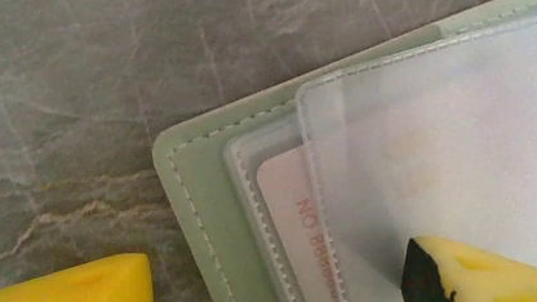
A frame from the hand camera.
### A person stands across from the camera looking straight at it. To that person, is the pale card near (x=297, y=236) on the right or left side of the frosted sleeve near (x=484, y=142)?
right

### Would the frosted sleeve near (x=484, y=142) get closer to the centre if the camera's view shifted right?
yes

